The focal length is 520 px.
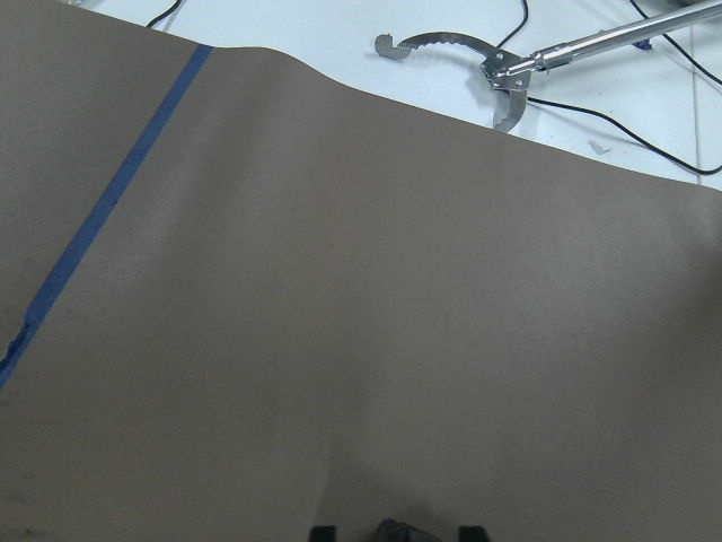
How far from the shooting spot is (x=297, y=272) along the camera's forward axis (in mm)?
274

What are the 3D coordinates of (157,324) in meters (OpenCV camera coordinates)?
(-0.098, 0.024, 0.253)

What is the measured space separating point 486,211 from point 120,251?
0.202 m

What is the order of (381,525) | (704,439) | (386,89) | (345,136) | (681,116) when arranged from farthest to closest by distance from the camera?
(681,116) → (386,89) → (345,136) → (704,439) → (381,525)

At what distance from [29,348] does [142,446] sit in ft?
0.236

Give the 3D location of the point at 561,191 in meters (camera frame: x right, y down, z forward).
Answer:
(0.121, -0.050, 0.319)

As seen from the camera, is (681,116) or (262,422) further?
(681,116)

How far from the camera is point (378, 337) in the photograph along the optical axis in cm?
26.3

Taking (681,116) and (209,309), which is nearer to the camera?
(209,309)

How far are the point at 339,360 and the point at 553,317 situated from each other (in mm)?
117

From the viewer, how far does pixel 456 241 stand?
29.5cm

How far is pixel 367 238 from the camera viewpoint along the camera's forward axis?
289mm

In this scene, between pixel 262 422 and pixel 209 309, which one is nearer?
pixel 262 422

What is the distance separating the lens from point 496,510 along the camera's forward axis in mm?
232

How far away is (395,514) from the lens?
8.94 inches

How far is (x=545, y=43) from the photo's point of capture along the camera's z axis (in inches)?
21.53

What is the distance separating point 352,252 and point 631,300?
15.6cm

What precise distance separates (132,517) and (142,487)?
0.039 feet

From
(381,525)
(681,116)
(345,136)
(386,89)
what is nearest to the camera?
(381,525)

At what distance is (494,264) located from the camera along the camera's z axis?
290 millimetres

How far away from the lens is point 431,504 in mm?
231

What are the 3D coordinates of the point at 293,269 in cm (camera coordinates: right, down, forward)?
(-3.5, -0.2, 27.5)

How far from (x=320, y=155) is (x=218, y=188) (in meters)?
0.063
